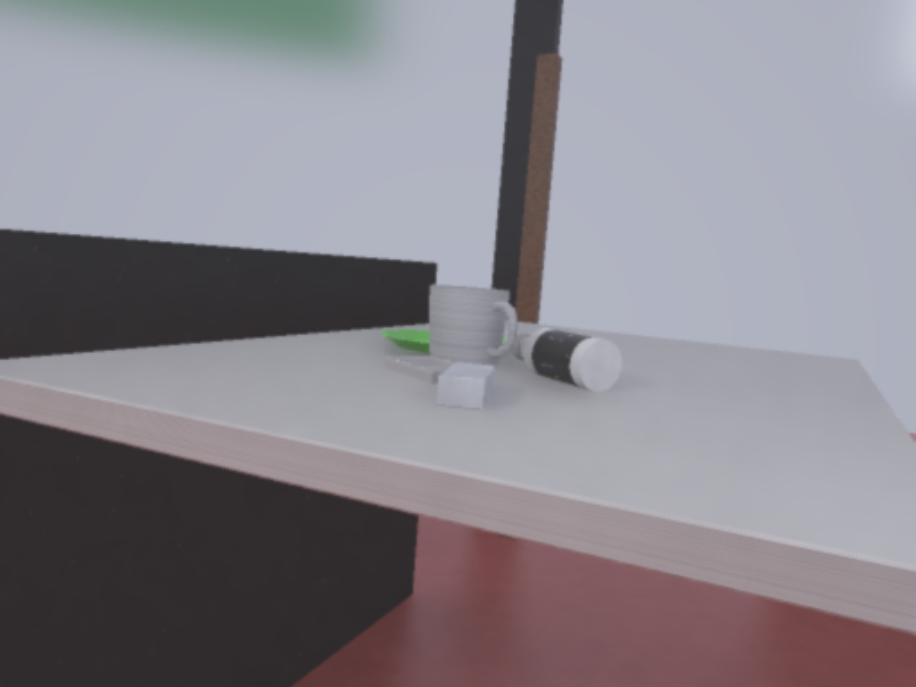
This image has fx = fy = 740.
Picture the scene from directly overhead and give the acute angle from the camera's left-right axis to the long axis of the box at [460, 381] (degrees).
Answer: 81
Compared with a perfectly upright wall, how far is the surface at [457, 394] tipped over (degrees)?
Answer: 0
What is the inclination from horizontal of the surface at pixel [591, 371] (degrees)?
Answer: 89
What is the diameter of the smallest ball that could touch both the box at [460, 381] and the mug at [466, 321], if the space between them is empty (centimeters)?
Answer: 11.1
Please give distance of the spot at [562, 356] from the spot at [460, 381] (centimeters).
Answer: 17.7
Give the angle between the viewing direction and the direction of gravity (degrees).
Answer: 84
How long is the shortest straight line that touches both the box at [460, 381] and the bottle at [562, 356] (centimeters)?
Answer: 8.8
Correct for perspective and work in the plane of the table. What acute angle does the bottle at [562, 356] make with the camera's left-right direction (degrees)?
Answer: 62
